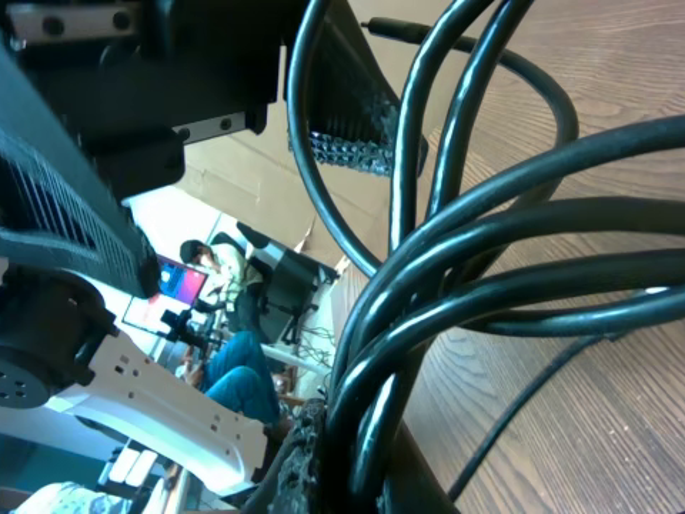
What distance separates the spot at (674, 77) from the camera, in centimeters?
39.8 cm
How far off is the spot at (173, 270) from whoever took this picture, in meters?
2.943 m
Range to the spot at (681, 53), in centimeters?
40.4 cm
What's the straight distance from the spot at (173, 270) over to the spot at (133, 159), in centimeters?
294.8 cm
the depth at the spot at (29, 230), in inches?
5.0 in
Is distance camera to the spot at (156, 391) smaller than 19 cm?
No
